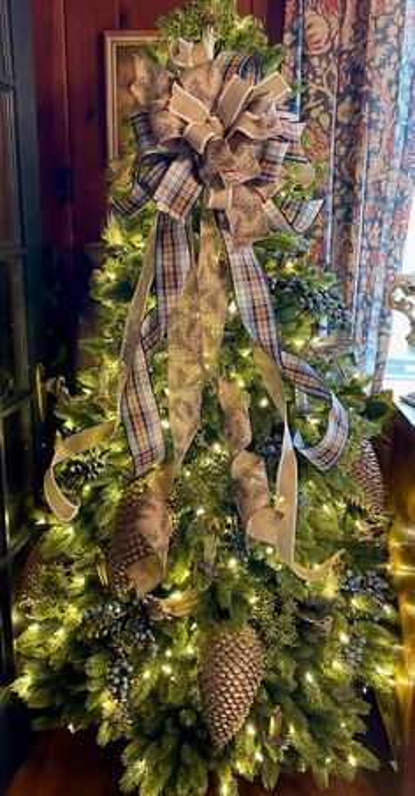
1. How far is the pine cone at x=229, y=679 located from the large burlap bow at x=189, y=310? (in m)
0.72 metres
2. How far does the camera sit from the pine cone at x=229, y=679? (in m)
1.75 metres
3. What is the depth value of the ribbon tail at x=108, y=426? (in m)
1.79 metres
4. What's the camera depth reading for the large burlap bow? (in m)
1.71 metres
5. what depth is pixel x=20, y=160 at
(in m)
2.00 metres
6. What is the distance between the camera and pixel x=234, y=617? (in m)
1.81 metres
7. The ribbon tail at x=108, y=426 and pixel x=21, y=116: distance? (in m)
0.75 metres
